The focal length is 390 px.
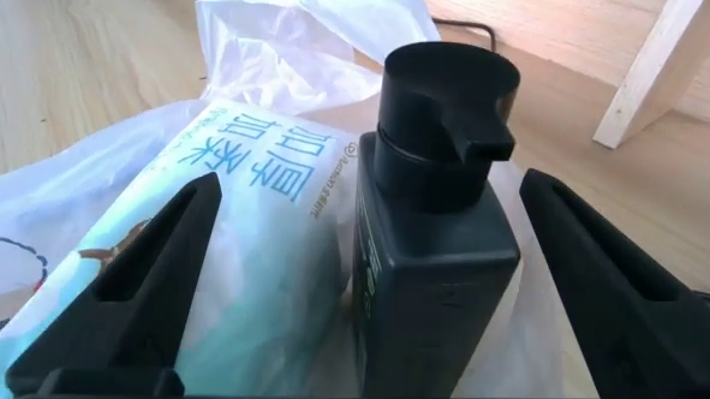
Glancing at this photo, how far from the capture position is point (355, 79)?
24.3cm

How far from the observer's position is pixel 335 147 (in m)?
0.169

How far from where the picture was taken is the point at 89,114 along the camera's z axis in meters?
0.332

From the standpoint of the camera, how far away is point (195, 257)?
0.327 feet

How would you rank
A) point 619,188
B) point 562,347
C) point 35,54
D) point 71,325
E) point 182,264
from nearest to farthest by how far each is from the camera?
1. point 71,325
2. point 182,264
3. point 562,347
4. point 619,188
5. point 35,54

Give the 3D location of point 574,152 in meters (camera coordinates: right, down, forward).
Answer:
(0.179, -0.039, 0.323)

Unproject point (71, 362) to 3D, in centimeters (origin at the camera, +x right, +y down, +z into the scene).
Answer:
(-4.6, 2.7, 6.2)

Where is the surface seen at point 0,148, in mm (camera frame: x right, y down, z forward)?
(-278, -40, 298)

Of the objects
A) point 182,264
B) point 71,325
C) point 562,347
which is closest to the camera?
point 71,325

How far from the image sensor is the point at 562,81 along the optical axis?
15.57 inches

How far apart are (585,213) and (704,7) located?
0.761ft

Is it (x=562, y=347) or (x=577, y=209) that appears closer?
(x=577, y=209)

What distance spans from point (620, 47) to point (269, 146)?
0.360 metres

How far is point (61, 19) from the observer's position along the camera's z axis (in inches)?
19.16

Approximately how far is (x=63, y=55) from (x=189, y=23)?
15.3cm

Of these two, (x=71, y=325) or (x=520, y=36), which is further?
(x=520, y=36)

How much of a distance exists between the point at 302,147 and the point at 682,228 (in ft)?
0.877

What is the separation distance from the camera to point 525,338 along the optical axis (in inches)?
7.86

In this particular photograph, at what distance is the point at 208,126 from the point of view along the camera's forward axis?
0.546 ft

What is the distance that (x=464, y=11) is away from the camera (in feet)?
1.577

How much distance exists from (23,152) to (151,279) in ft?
1.019

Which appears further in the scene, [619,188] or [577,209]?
[619,188]

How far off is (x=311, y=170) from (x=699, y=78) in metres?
0.351
